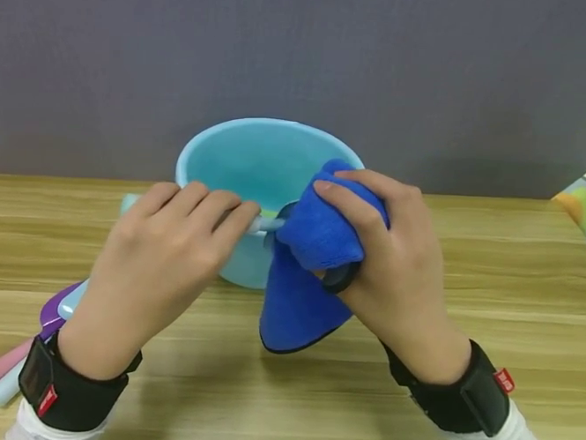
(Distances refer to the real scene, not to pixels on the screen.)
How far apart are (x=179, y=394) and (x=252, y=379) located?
0.085 m

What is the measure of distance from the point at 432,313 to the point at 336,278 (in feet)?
0.253

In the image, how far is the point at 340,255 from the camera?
0.880 ft

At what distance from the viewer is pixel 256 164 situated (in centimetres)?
54.1

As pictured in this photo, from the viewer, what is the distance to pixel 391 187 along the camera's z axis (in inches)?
11.23

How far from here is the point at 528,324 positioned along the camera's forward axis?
0.567 metres

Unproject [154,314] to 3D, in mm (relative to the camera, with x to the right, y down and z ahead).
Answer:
(-85, 65, 235)

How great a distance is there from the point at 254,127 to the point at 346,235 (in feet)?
0.947

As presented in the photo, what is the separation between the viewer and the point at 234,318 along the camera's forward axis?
1.703 feet

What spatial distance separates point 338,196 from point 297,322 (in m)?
0.158

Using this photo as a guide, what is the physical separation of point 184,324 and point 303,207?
307 mm

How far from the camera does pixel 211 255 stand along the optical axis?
0.776ft

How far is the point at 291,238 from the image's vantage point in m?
0.289

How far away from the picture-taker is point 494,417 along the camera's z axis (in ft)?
1.046

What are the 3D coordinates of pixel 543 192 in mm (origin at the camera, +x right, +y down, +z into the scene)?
(415, -52, 748)

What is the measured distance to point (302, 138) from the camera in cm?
50.4

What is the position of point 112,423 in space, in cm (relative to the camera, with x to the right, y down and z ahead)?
(-19.5, 24.5, 41.1)

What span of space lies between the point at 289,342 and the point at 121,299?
202 mm
